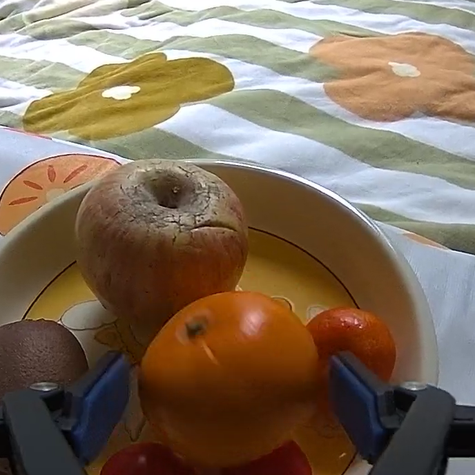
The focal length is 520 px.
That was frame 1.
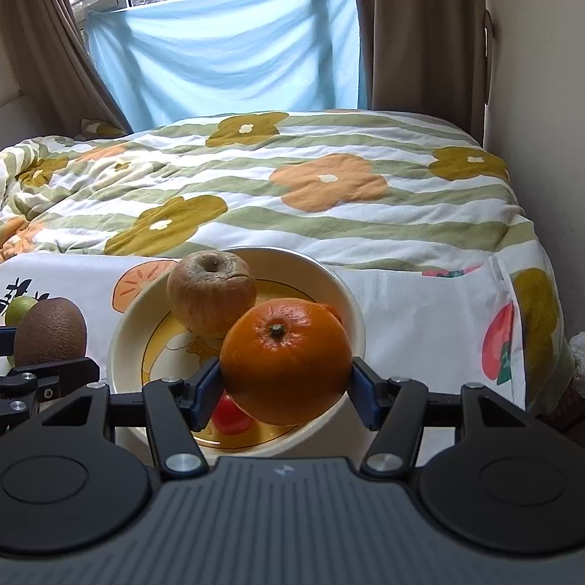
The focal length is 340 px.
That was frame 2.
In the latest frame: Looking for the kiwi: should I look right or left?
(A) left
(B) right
A
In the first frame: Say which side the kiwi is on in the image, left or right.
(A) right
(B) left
B
